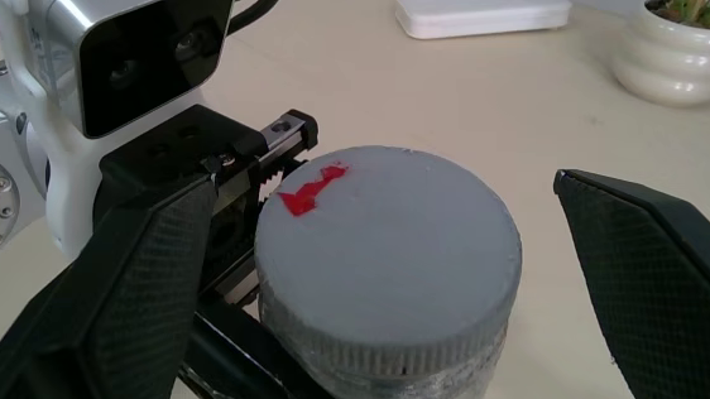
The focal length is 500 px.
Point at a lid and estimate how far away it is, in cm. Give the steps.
Pixel: (389, 251)
Opposite edges: (257, 261), (521, 261)
Span in the image = 521 - 257 = 264 px
Physical span ~ 5.1 cm
Distance from the camera = focal length * physical span / span in the image = 500 * 5.1 / 264 = 9.7 cm
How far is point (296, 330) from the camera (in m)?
0.090
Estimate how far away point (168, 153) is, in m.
0.132
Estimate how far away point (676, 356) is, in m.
0.067
